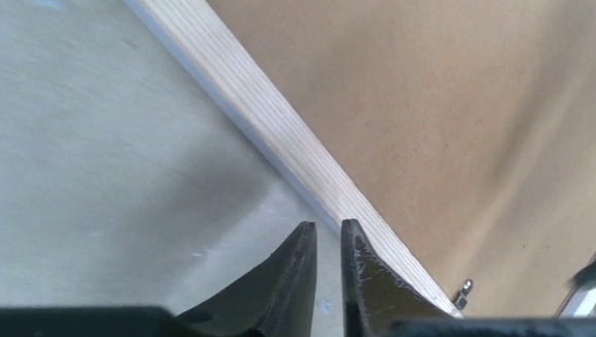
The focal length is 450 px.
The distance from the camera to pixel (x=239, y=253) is 17.6 cm.
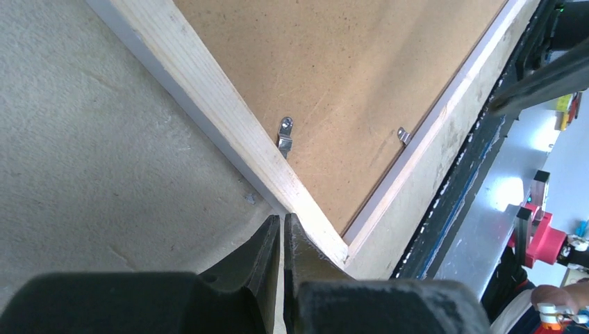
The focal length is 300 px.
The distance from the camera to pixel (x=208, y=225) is 14.1 cm.
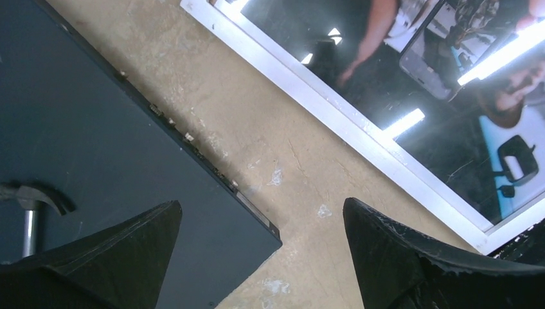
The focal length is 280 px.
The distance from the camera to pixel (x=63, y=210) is 25.9 cm.
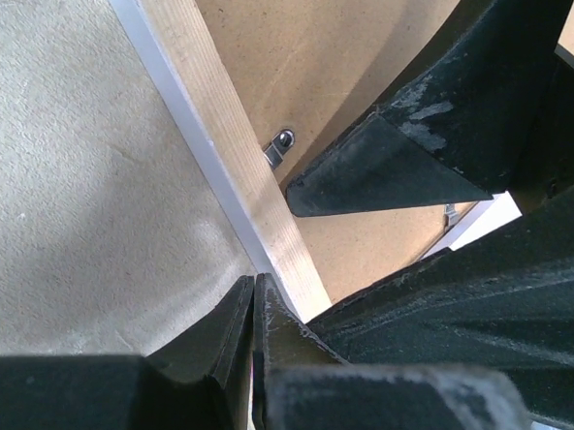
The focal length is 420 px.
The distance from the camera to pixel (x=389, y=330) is 9.0 cm.
